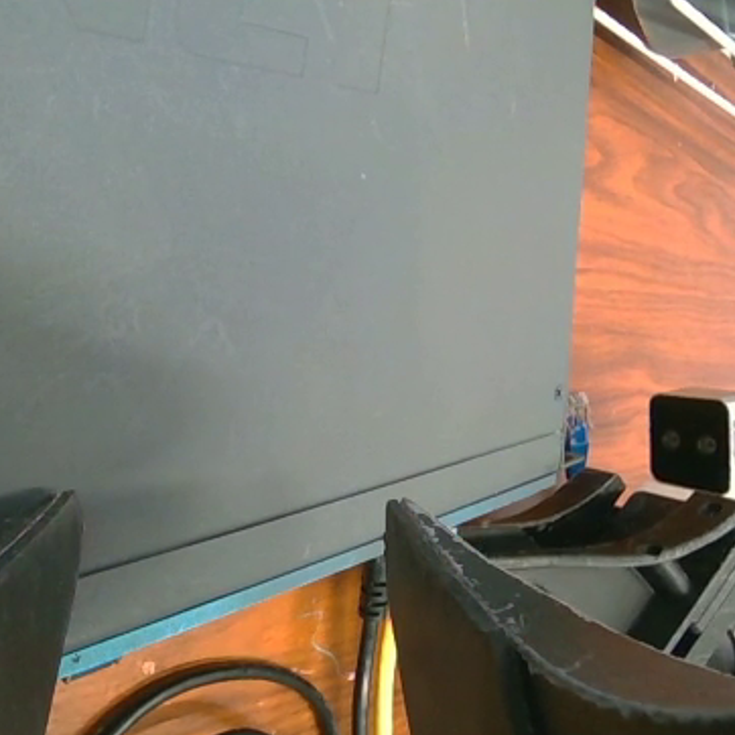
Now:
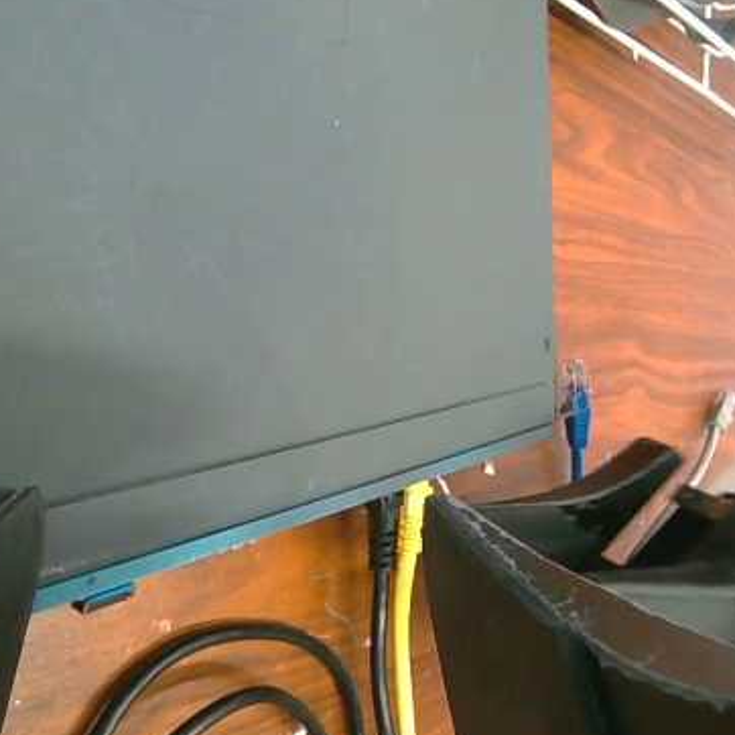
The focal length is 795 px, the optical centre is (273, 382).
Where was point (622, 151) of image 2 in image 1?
[651, 175]
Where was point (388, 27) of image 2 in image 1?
[426, 70]
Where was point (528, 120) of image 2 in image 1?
[562, 163]
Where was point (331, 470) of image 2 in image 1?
[330, 533]
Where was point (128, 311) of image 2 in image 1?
[132, 384]
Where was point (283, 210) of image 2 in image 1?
[300, 269]
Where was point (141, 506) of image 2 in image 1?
[132, 582]
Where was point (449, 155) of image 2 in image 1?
[477, 203]
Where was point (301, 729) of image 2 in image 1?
out of view
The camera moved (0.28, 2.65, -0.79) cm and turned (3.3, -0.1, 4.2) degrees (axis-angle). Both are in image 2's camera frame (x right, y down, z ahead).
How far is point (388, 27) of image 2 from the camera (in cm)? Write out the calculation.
In image 1: (426, 70)
Lens distortion: small
With the camera's turn undone = (426, 70) rotated by (-3.3, 0.1, -4.2) degrees = (403, 112)
Shift in y = 112 - 27 = 85 px
Pixels from centre = 112 - 382 = -270 px
Depth = (focal length * move down - pixels from centre * move ahead) / shift = (795 * 2.65 - (-270) * (-0.79)) / 85 = (2106.75 - 213.3) / 85 = 1893.45 / 85 = 22.3 cm
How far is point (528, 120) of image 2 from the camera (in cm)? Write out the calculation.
In image 1: (562, 163)
Lens distortion: small
With the camera's turn undone = (562, 163) rotated by (-3.3, 0.1, -4.2) degrees = (544, 191)
Shift in y = 191 - 120 = 71 px
Pixels from centre = 191 - 382 = -191 px
Depth = (focal length * move down - pixels from centre * move ahead) / shift = (795 * 2.65 - (-191) * (-0.79)) / 71 = (2106.75 - 150.89) / 71 = 1955.86 / 71 = 27.5 cm
